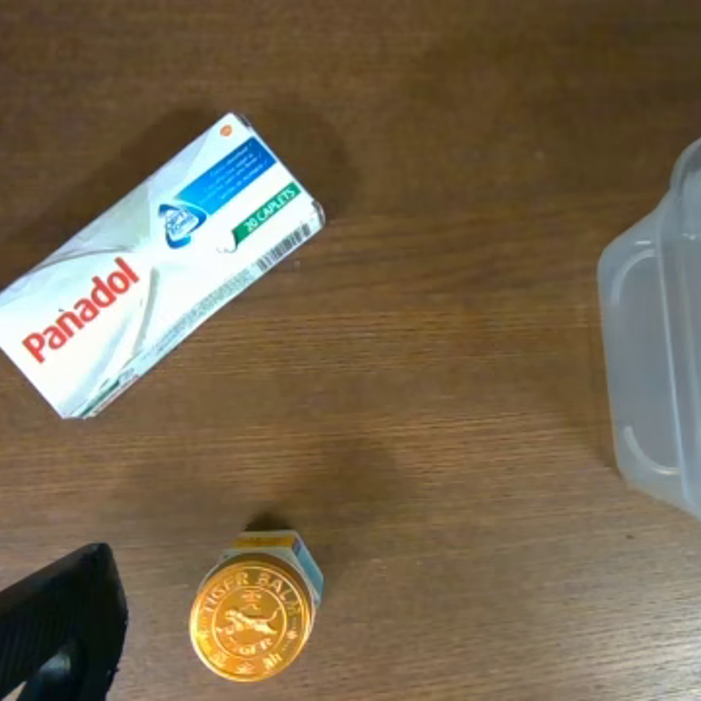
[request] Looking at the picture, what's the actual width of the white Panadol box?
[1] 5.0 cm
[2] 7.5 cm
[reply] [1] 5.0 cm
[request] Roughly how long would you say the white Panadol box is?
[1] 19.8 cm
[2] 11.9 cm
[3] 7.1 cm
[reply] [2] 11.9 cm
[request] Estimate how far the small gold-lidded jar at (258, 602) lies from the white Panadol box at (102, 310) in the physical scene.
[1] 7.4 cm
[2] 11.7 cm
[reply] [2] 11.7 cm
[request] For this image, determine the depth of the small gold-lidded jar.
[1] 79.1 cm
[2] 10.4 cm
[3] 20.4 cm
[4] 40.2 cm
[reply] [3] 20.4 cm
